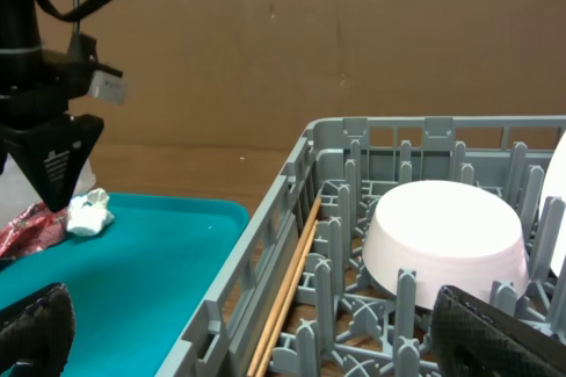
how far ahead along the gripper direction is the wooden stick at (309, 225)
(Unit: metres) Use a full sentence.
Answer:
Measured along the approach axis, the fingertips are short of the wooden stick at (309, 225) by 0.262 metres.
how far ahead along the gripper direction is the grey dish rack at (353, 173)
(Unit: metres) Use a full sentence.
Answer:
Measured along the approach axis, the fingertips are short of the grey dish rack at (353, 173) by 0.336 metres.
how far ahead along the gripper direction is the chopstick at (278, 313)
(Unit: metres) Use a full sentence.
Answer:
Measured along the approach axis, the fingertips are short of the chopstick at (278, 313) by 0.148 metres.
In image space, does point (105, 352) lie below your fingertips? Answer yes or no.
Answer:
Yes.
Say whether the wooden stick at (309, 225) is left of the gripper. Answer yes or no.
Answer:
No
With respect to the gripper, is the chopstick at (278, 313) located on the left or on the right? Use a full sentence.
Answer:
To line up with the chopstick at (278, 313), the gripper must shift right.
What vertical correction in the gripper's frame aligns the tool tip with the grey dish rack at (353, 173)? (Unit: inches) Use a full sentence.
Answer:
In the gripper's own frame, the vertical correction needed to align with the grey dish rack at (353, 173) is 4.8 inches down.
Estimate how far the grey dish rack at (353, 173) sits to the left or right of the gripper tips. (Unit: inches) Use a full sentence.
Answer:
Centering the tool tip on the grey dish rack at (353, 173) calls for a sideways translation of 4.7 inches right.
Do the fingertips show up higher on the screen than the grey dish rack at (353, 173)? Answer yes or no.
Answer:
No.
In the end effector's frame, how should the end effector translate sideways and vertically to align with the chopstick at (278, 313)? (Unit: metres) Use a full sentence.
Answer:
To line the gripper up with the chopstick at (278, 313) in its own frame, it should move 0.021 metres right and 0.155 metres down.
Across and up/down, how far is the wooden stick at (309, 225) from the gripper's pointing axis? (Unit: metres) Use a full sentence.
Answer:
The sideways and vertical offset from the gripper's axis to the wooden stick at (309, 225) is 0.059 metres right and 0.149 metres down.
